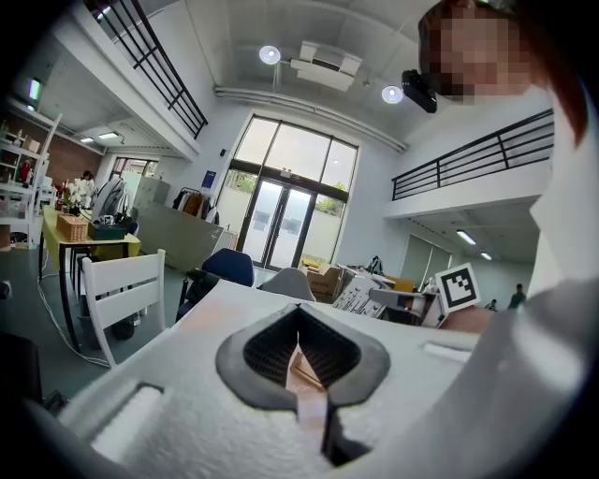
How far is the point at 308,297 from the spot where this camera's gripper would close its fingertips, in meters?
1.185

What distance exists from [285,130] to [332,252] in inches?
158.53

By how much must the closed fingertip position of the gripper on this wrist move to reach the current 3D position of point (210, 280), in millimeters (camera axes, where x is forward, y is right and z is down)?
(800, -656, 272)

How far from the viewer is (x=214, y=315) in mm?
401

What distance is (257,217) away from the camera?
3737 millimetres

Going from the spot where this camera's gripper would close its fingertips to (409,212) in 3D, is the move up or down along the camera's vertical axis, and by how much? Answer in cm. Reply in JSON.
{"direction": "up", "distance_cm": 62.4}

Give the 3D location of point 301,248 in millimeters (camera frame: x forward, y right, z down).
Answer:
(3891, 78, 350)

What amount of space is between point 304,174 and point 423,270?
5527 mm

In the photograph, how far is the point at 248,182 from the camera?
145.20 inches

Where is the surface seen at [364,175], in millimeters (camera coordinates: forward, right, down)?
(3814, 1949, -1800)

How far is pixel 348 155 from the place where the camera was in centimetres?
404.3

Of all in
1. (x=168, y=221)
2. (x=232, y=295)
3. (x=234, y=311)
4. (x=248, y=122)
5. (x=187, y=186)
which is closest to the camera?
(x=234, y=311)

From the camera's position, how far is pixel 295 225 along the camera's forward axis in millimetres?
3887

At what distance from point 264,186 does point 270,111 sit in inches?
95.11

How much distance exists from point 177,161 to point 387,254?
6.877m

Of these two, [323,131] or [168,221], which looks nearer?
[168,221]

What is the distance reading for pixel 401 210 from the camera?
3.243m

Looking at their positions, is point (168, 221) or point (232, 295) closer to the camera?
point (232, 295)

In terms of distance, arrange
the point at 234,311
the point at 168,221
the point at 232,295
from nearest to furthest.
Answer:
the point at 234,311
the point at 232,295
the point at 168,221

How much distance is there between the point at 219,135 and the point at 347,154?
392.0 cm

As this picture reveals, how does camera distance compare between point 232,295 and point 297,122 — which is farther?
point 297,122

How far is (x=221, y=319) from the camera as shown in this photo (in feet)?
1.303

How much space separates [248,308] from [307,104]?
4.795 m

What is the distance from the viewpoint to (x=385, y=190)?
389.5 centimetres

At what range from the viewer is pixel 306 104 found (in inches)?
123.37

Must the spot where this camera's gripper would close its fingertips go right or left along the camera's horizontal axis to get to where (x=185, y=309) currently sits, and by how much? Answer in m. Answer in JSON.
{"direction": "left", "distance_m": 0.773}

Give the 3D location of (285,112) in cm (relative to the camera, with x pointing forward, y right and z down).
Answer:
(347.9, -39.5, -372.9)
